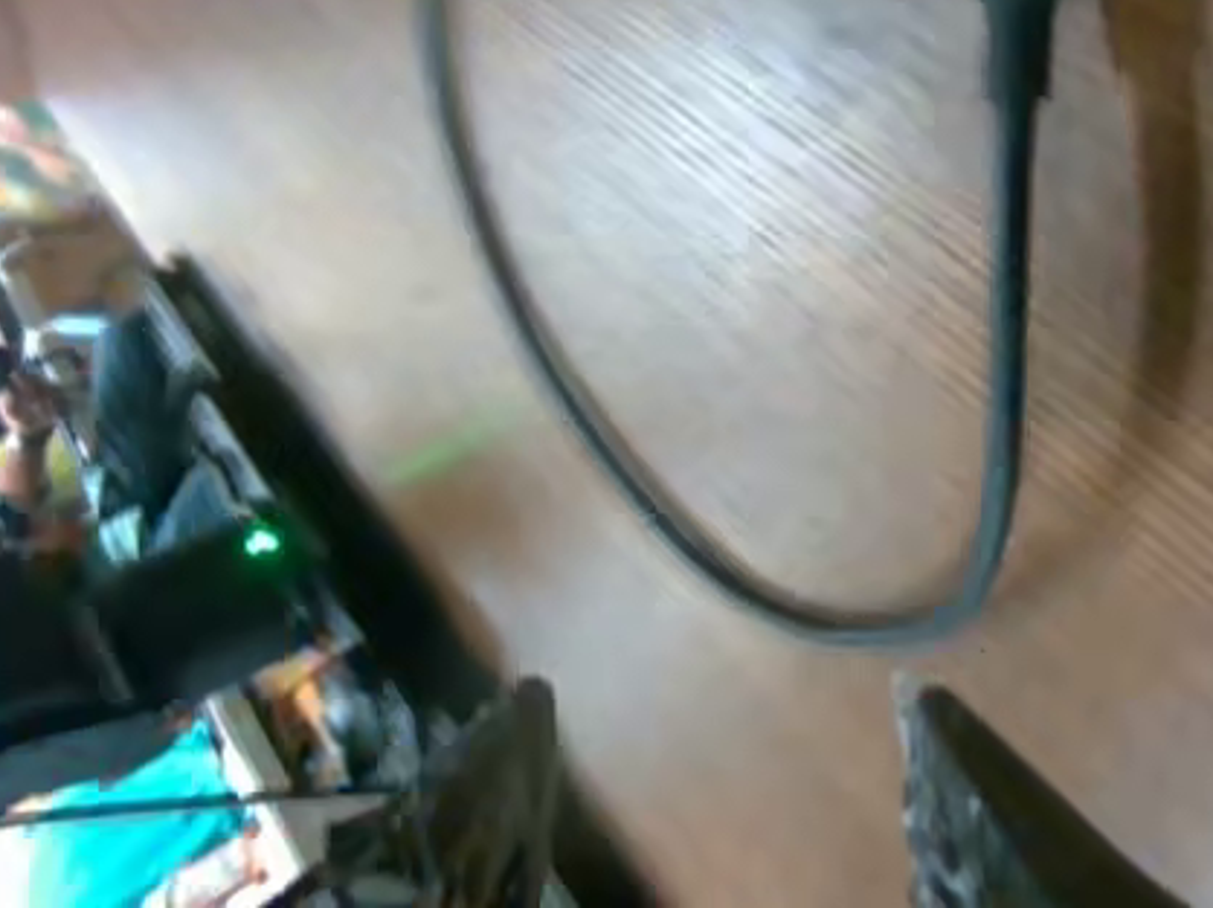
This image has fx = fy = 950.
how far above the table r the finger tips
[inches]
1.9

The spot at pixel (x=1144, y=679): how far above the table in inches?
0.0

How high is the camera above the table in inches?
3.6

